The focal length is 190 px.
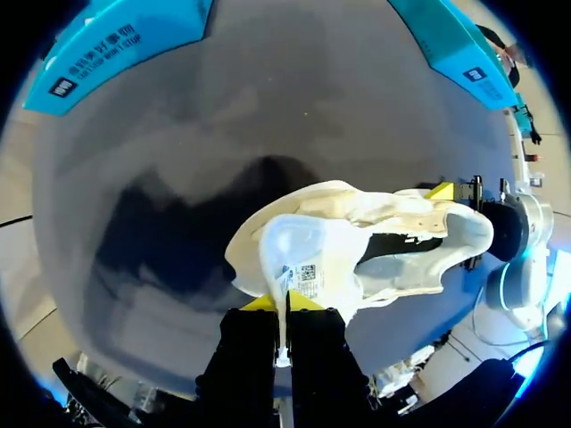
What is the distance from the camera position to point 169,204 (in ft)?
0.613

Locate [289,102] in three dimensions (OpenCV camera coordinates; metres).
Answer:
(0.006, -0.132, 0.185)

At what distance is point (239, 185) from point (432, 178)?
278 millimetres

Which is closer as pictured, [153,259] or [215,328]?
[153,259]

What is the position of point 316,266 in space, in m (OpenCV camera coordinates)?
(0.022, 0.032, 0.123)

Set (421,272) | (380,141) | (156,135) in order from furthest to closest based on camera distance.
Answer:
(380,141) > (156,135) > (421,272)

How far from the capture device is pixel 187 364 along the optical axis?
0.220 metres

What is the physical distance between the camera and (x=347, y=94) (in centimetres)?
19.0

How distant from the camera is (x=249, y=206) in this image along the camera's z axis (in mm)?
197

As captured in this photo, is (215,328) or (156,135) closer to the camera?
(156,135)

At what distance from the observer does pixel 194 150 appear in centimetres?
18.2

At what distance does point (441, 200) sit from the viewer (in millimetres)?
158

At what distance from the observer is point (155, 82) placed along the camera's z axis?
6.24 inches

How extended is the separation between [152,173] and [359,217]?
226mm

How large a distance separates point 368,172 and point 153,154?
261 millimetres

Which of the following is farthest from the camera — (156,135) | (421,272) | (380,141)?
(380,141)

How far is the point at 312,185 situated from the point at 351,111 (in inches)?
4.34

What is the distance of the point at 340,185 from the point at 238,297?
0.176 m

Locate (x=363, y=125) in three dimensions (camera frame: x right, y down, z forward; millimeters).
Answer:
(98, -115, 198)

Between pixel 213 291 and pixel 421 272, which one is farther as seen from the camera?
pixel 213 291

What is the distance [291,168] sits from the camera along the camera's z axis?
0.197 metres

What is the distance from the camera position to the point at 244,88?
177 mm
